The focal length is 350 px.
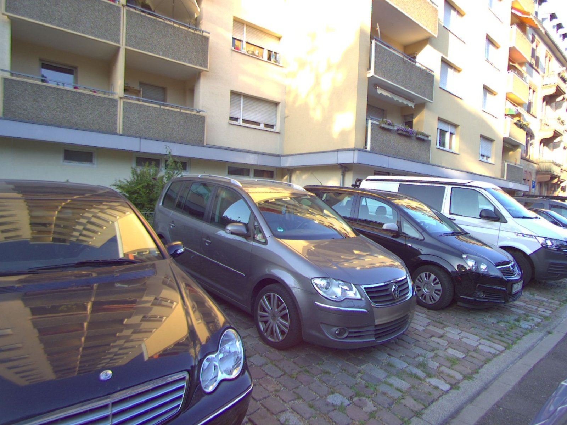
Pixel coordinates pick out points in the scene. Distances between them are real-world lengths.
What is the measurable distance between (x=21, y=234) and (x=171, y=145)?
839cm

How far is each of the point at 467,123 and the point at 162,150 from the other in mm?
15378

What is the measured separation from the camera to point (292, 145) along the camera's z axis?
587 inches

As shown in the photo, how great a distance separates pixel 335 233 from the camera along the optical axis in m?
4.16

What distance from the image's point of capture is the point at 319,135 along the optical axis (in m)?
13.7

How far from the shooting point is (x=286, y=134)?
15264 mm

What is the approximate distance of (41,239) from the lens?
391 centimetres

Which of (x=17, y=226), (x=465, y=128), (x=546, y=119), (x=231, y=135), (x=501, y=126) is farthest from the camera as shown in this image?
(x=546, y=119)

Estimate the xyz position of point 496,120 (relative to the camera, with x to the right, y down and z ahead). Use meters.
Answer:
(12.77, -5.28, 20.80)

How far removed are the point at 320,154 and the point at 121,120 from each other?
671 centimetres

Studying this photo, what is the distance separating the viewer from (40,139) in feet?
31.8

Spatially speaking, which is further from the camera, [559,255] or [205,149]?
[205,149]

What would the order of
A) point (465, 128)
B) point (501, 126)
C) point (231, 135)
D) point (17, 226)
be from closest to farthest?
point (17, 226), point (231, 135), point (465, 128), point (501, 126)

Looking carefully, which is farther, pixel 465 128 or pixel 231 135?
pixel 465 128

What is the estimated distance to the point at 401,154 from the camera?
13.7 m

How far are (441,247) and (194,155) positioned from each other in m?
9.34

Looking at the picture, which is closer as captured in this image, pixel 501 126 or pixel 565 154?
pixel 501 126

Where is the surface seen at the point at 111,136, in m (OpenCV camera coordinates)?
(-5.18, -2.21, 10.71)

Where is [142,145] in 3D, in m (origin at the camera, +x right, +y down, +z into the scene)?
(-4.47, -2.04, 11.25)

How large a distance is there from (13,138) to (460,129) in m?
18.5

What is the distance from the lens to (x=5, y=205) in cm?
288

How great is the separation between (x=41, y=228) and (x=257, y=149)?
1109cm

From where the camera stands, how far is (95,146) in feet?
36.6
